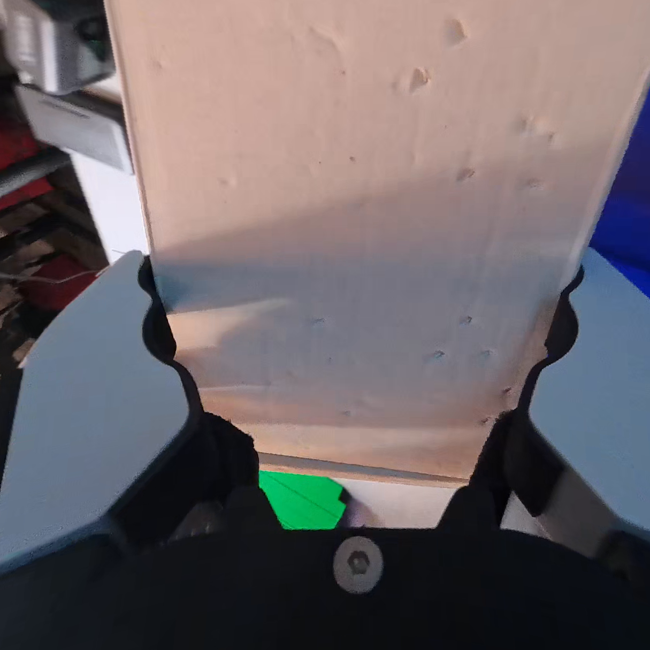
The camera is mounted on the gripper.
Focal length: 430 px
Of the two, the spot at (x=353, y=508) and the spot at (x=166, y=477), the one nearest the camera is the spot at (x=166, y=477).
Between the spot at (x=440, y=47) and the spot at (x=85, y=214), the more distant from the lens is the spot at (x=85, y=214).
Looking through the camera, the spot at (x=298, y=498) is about 0.795 m away.
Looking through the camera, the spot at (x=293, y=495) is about 0.795 m away.
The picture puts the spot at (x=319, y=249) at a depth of 0.100 m.
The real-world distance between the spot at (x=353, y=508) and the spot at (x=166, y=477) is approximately 0.799 m.
